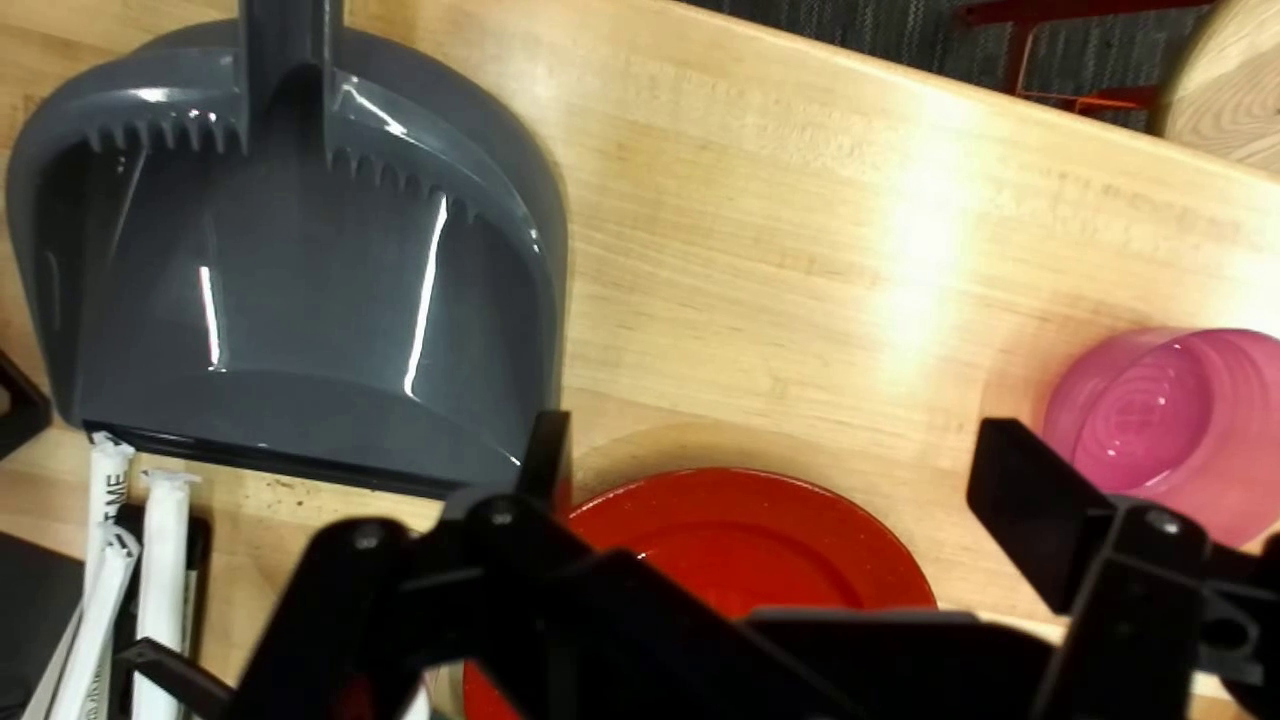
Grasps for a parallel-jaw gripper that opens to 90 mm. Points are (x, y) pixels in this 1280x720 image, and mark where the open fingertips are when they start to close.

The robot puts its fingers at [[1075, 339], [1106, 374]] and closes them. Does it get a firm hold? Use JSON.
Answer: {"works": true}

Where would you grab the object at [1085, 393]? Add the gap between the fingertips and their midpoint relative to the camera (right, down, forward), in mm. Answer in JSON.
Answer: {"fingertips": [[1045, 337], [1112, 400]], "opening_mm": 53, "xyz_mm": [222, 5, 371]}

